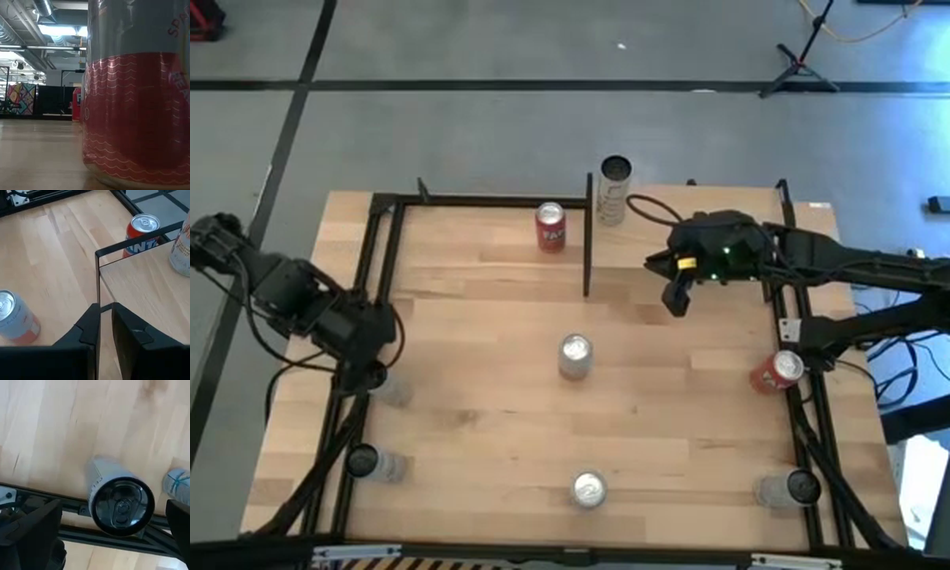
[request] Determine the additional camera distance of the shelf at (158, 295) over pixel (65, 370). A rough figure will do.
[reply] 18 centimeters.
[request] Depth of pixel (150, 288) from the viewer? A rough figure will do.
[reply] 23 centimeters.
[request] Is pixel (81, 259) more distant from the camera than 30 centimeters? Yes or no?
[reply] Yes.
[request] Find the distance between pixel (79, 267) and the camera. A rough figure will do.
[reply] 43 centimeters.
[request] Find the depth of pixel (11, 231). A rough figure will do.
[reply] 52 centimeters.
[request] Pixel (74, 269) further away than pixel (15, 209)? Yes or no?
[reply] No.
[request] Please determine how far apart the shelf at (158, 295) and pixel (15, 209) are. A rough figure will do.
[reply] 55 centimeters.
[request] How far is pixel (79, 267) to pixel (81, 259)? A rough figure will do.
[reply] 3 centimeters.
